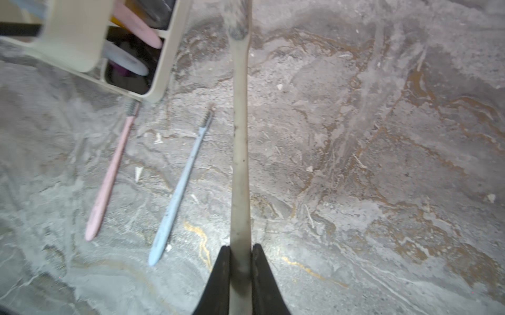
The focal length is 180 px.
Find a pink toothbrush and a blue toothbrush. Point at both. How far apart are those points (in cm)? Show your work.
Pink toothbrush: pixel (109, 174), depth ≈ 23.3 cm
Blue toothbrush: pixel (180, 188), depth ≈ 20.9 cm
Difference across the image ≈ 10.2 cm
Depth difference = 23.3 − 20.9 = 2.4 cm
Distance = √(difference across the image² + depth difference²) = √(10.2² + 2.4²) = 10.5 cm
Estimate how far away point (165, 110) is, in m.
0.223
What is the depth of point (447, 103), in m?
0.158
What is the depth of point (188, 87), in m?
0.217
